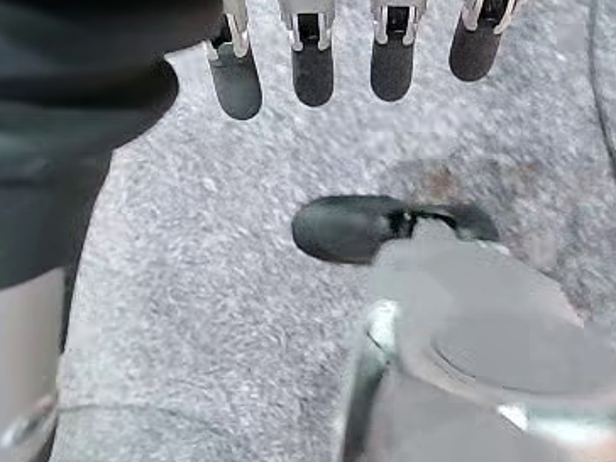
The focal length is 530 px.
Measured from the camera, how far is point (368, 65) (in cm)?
52.2

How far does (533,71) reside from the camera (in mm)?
502

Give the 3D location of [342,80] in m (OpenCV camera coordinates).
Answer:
(0.035, -0.150, 0.528)

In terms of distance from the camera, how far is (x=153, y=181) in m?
0.57

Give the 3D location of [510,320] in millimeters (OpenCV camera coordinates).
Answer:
(79, 35, 206)

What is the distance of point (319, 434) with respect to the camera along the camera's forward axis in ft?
1.83

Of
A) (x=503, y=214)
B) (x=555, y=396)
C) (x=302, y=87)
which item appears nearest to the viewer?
(x=555, y=396)

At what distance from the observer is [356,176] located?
0.53 m

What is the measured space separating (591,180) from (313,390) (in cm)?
34.7

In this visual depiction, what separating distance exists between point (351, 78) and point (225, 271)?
0.24m

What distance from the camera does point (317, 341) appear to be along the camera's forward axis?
1.813 feet

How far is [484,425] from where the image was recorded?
15.0cm

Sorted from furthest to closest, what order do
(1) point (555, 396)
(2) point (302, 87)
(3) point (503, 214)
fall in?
(3) point (503, 214) → (2) point (302, 87) → (1) point (555, 396)

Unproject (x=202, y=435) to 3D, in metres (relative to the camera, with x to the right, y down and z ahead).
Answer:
(-0.110, 0.216, 0.581)

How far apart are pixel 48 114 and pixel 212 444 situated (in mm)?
588

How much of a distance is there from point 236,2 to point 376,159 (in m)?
0.41

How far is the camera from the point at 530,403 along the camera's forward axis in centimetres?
15.8

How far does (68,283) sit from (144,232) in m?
0.54

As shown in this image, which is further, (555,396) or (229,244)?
(229,244)

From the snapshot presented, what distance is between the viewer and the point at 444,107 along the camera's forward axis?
51.5cm

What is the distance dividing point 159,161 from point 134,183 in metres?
0.04

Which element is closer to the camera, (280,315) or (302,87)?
(302,87)

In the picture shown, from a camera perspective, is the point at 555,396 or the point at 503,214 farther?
the point at 503,214
